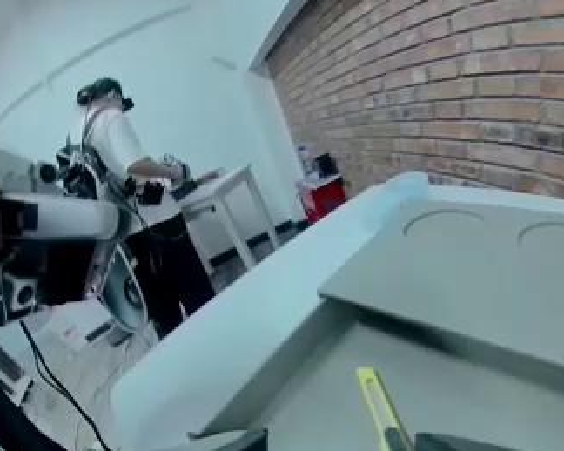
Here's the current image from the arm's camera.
depth at the yellow utility knife: 11.7 centimetres
camera depth of the surface at (331, 383): 16.5 centimetres
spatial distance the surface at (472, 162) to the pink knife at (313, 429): Not in the image
